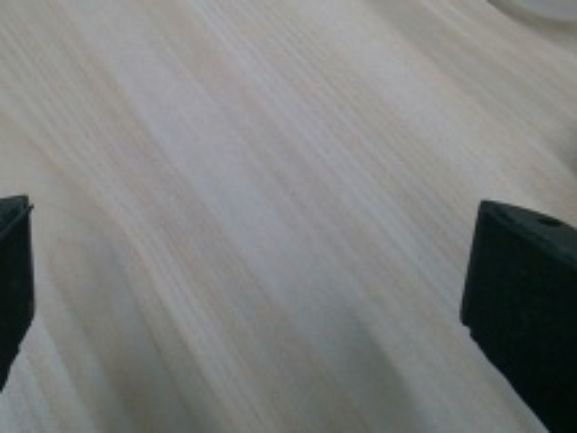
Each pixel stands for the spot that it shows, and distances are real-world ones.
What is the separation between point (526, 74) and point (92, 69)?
0.12 m

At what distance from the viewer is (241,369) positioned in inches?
4.78

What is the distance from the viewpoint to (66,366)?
4.57 inches

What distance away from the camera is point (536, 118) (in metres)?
0.16

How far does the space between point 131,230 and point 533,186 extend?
3.91 inches

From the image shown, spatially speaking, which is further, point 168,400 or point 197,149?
point 197,149

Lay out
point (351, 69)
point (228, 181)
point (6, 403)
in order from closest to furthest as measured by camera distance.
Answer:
point (6, 403), point (228, 181), point (351, 69)

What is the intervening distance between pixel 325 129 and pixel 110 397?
84 millimetres

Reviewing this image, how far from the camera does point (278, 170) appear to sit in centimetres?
14.3

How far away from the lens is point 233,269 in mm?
131

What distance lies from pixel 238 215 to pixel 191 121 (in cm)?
3.0

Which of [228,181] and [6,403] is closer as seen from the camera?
[6,403]

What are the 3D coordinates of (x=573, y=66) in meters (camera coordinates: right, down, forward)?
(0.078, -0.042, 0.171)

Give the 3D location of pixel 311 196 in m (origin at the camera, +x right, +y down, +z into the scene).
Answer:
(0.005, -0.005, 0.142)

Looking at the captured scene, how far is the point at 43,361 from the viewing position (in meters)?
0.12

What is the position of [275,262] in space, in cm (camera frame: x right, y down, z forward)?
(-0.4, 1.0, 13.3)

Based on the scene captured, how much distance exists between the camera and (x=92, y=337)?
0.12 metres

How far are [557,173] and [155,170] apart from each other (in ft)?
0.33

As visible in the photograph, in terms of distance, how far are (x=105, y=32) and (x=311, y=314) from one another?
9.8 cm

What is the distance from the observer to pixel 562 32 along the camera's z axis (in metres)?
0.18

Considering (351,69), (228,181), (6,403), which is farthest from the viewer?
(351,69)

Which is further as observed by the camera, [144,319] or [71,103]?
[71,103]

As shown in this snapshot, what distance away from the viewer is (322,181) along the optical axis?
0.472 feet
